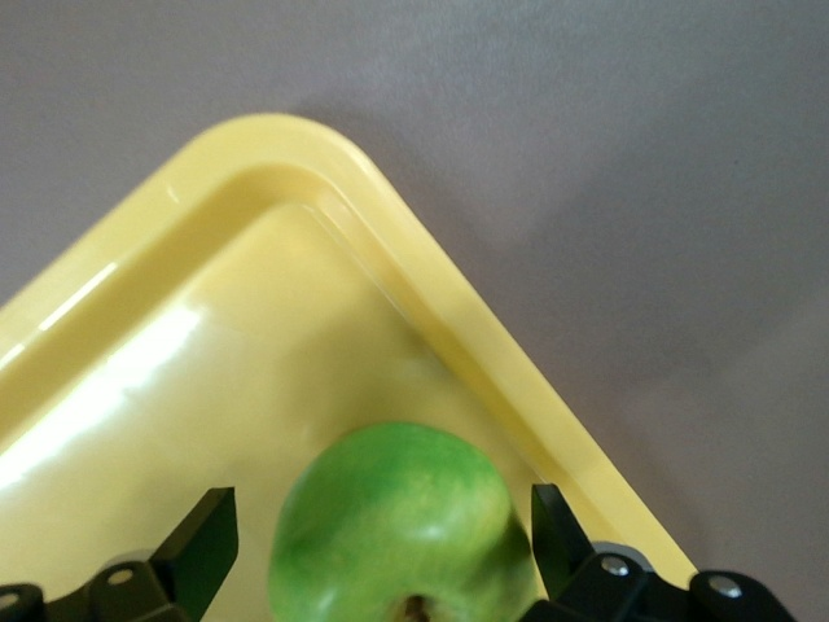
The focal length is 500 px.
- side-to-side offset of the apple at <403, 525> from fingertips
Report lengths in cm.
- To line the gripper up with the apple at <403, 525>, it needs to move 0.7 centimetres right.
